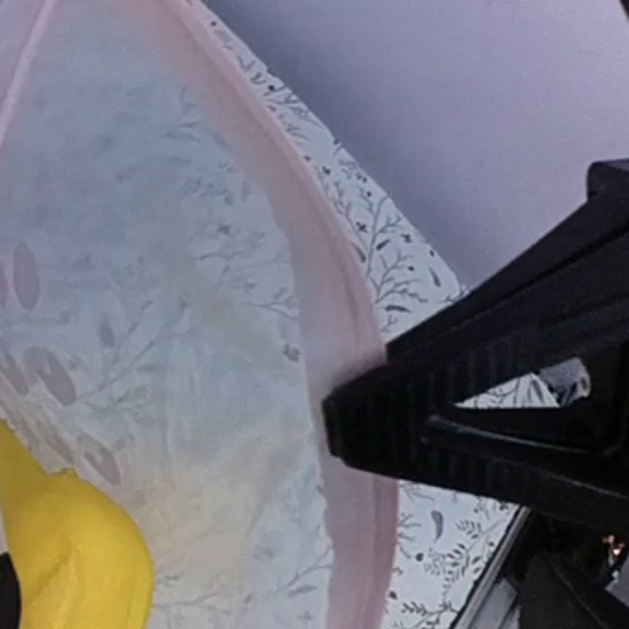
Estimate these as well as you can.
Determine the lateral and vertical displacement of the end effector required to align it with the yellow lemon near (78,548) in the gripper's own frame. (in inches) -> Go 3 in left and 3 in down.
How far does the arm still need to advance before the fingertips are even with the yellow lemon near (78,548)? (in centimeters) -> Approximately 8 cm.
